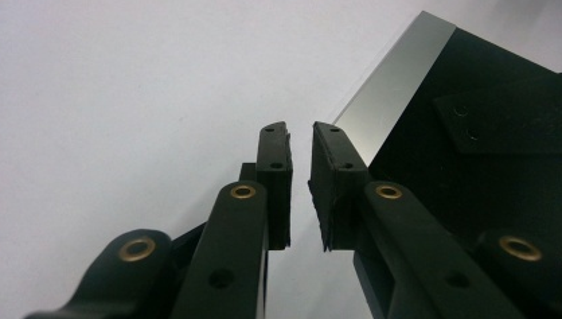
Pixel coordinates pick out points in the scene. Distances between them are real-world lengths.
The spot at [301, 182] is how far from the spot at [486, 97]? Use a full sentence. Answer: Between the spot at [486, 97] and the spot at [301, 182], the distance is 13.9 cm.
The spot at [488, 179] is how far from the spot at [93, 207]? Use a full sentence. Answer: Between the spot at [93, 207] and the spot at [488, 179], the distance is 20.9 cm.
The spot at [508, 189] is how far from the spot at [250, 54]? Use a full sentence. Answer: Between the spot at [250, 54] and the spot at [508, 189], the distance is 17.6 cm.
